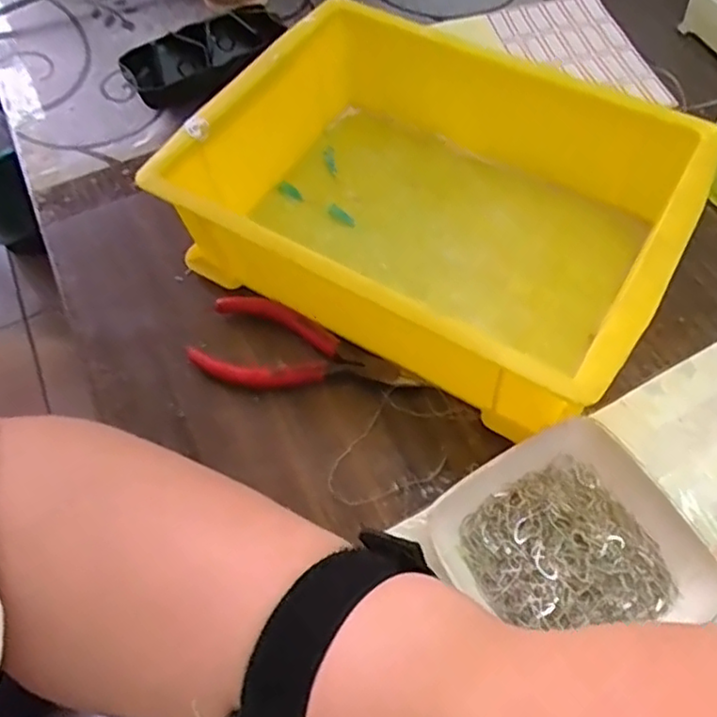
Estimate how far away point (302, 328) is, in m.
0.34
